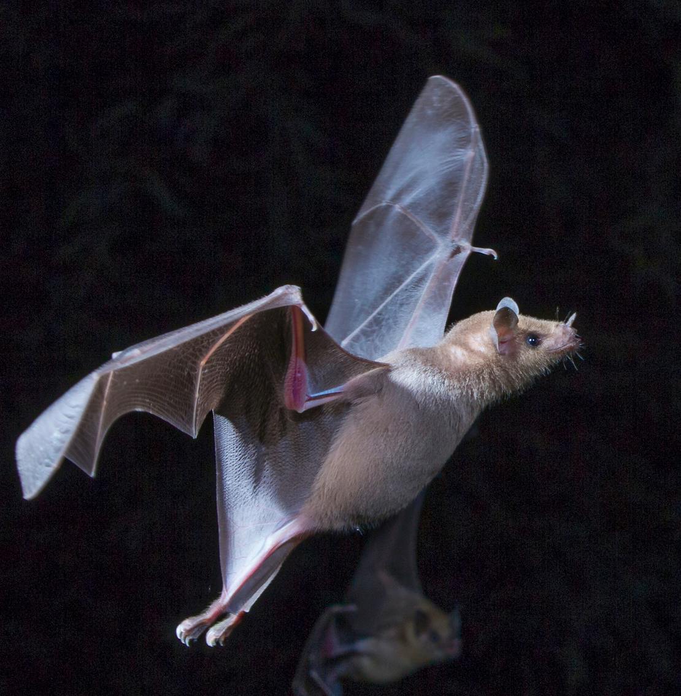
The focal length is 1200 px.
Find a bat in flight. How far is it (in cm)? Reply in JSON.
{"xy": [333, 377], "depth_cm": 28.3}
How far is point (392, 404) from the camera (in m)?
0.285
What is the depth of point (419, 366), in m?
0.289
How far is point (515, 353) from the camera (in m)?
0.291
